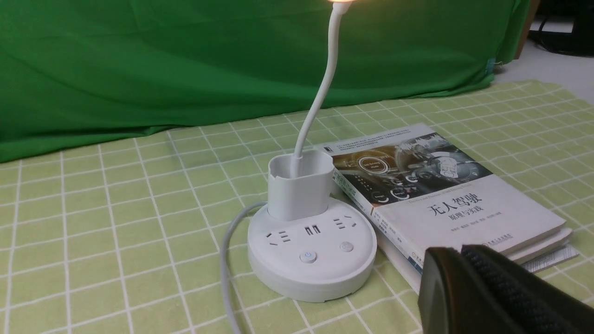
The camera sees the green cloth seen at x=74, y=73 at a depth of 22 inches.
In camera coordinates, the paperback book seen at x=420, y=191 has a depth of 19 inches.
